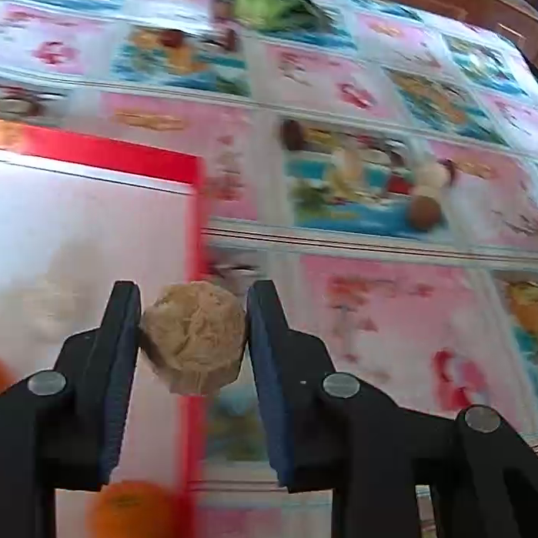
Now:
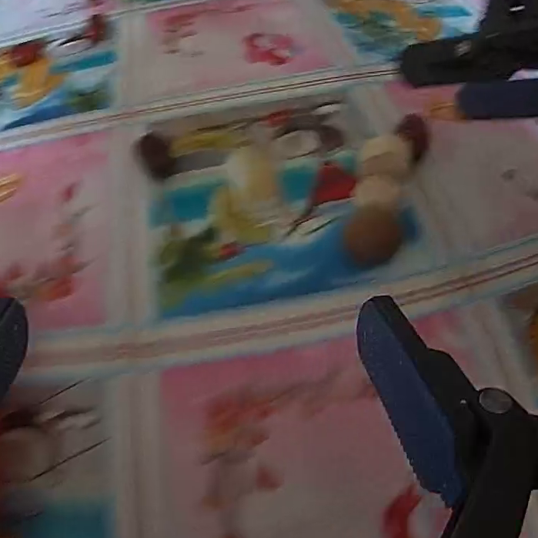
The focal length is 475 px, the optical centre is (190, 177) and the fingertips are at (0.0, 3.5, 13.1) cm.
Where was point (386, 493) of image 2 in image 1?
[434, 348]
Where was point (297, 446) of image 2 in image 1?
[384, 312]
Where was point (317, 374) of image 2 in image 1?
[393, 277]
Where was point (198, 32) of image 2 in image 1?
[305, 69]
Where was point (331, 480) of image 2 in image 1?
[404, 333]
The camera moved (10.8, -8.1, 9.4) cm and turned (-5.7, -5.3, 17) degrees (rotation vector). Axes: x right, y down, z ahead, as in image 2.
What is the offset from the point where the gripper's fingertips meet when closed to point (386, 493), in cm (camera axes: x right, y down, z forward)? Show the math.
In image 1: (434, 348)
Lens distortion: too large to triangulate
Depth ≈ 12.5 cm
Right of the camera ≈ 6.7 cm
Down from the camera ≈ 10.8 cm
From the fingertips = (right, down, depth) - fingertips = (6.7, 10.8, 12.5) - (0.0, 3.5, 13.1) = (6.7, 7.3, -0.6) cm
Would closing now pinch that exact spot? no
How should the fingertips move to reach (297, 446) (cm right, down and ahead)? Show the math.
In image 1: (384, 312)
Lens distortion: too large to triangulate
Depth ≈ 14.4 cm
Right of the camera ≈ 3.8 cm
Down from the camera ≈ 9.4 cm
From the fingertips = (right, down, depth) - fingertips = (3.8, 9.4, 14.4) - (0.0, 3.5, 13.1) = (3.8, 5.9, 1.3) cm
Would closing now pinch that exact spot? no
